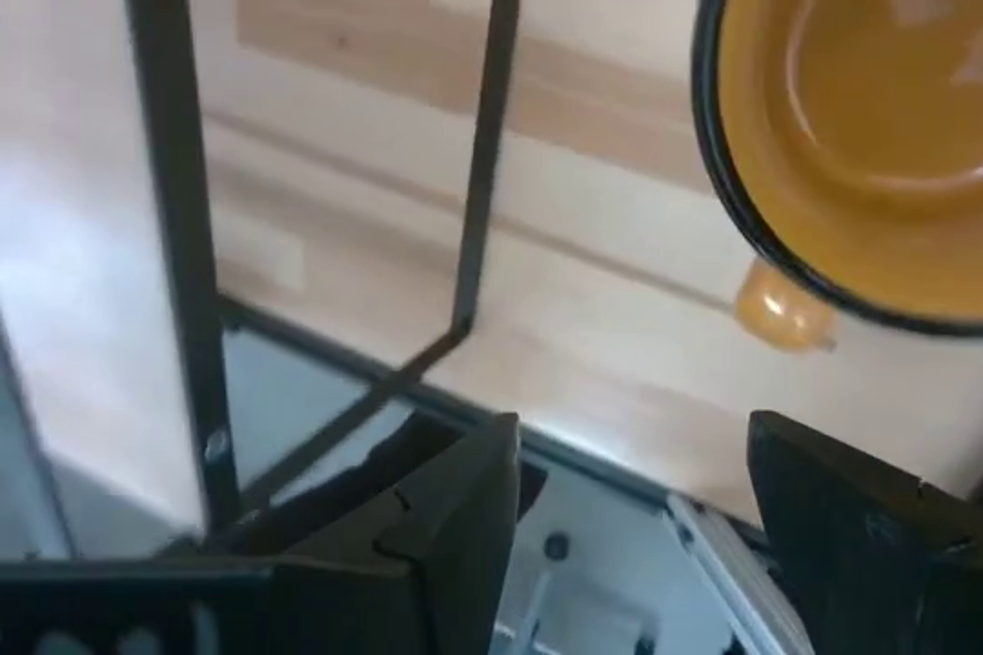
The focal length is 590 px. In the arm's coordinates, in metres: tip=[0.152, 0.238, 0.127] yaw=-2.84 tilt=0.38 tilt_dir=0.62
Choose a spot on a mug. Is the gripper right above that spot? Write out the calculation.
Mug: pixel (940, 166)
Spot straight below the gripper: (733, 222)
Error right in the picture ≈ 0.065 m
Error up in the picture ≈ 0.026 m
Picture right, in the arm's axes = (cos(yaw), sin(yaw)) = (cos(-2.84), sin(-2.84)) = (-0.955, -0.297)
Picture up, in the arm's axes = (-sin(yaw), cos(yaw)) = (0.297, -0.955)
Move = error right × picture right + error up × picture up = 0.065 × (-0.955, -0.297) + 0.026 × (0.297, -0.955) = (-0.054, -0.044) m
Goal = tip + move = (0.152, 0.238) + (-0.054, -0.044) = (0.098, 0.194) m
Distance to move = √((-0.054)² + (-0.044)²) = 0.070 m
Lined up (within 0.02 m)? 0.070 ≥ 0.02, so no
